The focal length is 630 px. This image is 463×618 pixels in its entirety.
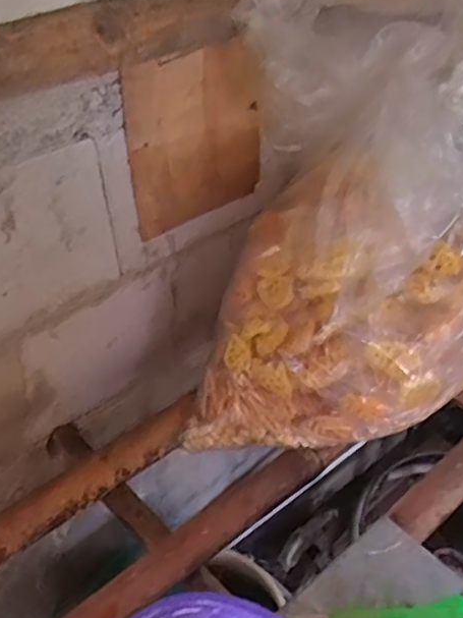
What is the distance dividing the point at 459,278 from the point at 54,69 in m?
0.477

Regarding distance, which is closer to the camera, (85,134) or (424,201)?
(424,201)

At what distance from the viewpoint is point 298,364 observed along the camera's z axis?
0.723 meters

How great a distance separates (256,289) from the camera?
77.6cm

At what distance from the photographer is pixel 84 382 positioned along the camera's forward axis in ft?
2.885

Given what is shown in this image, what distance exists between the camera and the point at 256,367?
0.764 m

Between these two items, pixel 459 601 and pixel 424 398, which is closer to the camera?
pixel 459 601

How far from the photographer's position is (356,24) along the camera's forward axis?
728mm

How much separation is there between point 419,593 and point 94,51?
2.065 ft

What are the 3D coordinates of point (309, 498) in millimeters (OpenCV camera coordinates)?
(226, 545, 1773)

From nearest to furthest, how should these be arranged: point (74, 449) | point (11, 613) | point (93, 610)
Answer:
1. point (93, 610)
2. point (74, 449)
3. point (11, 613)

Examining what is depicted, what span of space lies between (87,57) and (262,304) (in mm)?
329

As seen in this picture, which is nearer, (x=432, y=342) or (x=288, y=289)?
(x=432, y=342)

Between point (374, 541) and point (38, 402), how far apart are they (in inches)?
18.24

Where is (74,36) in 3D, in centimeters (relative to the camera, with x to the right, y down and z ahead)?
(-13.8, -24.0, 57.9)

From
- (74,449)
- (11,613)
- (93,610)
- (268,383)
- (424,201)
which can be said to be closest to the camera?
(424,201)

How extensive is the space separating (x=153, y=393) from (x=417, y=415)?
0.430 metres

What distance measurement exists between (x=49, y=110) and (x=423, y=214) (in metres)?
0.387

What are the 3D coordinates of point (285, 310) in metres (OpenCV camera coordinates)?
(0.066, 0.002, 0.765)

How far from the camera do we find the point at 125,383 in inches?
37.51

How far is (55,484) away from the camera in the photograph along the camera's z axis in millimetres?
801

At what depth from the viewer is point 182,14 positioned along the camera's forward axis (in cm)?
63.3

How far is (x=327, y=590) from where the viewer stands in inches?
26.21
